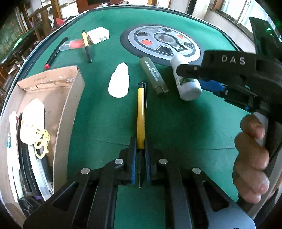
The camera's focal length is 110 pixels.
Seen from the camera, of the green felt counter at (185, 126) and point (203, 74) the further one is the green felt counter at (185, 126).
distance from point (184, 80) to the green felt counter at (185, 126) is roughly 6.1 cm
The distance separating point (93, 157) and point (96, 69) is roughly 14.3 cm.
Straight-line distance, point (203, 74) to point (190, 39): 24.8 cm.
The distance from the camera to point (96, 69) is 16.8 cm.
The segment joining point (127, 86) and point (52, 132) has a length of 12.5 cm.
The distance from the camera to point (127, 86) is 13.3 cm.
